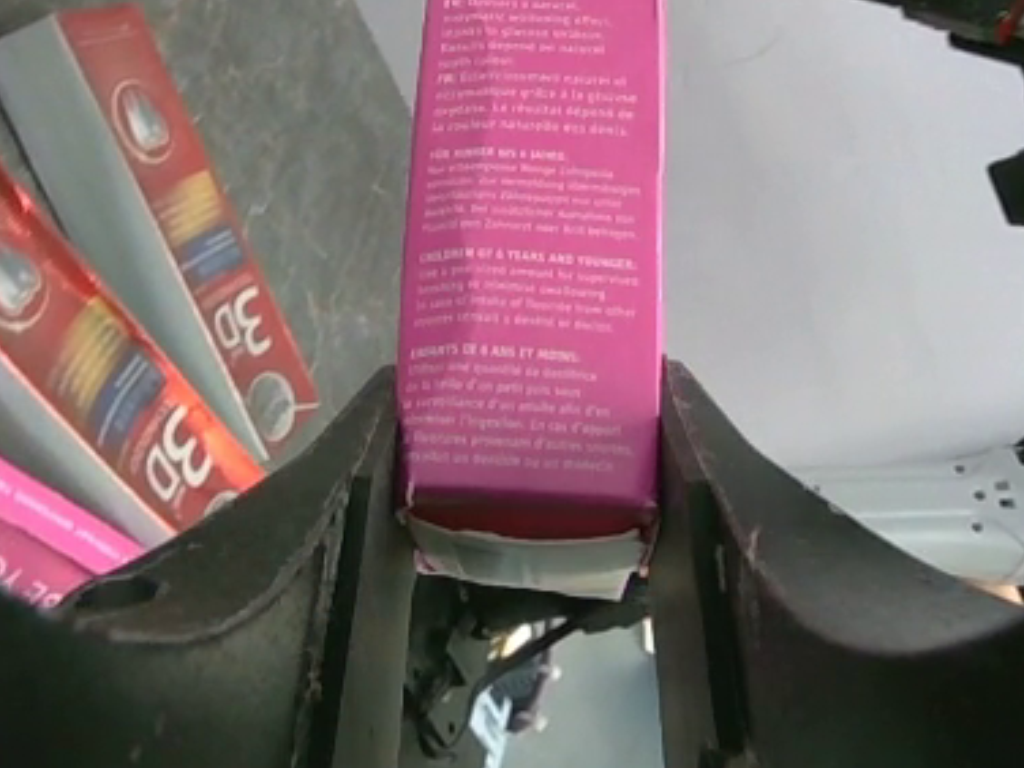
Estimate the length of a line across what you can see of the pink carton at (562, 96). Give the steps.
Actual size ≈ 3.1 cm
Endpoints: (417, 95), (662, 97)
Size in pixels = √((662 − 417)² + (97 − 95)²) = 245 px
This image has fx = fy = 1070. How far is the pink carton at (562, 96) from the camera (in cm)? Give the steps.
Depth = focal length × actual size / size in pixels = 1070 × 3.1 / 245 = 13.5 cm
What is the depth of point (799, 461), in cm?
93.8
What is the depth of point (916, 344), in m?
0.87
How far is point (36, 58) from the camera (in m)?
0.40
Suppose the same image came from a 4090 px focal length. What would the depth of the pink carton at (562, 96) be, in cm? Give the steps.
Depth = focal length × actual size / size in pixels = 4090 × 3.1 / 245 = 51.8 cm
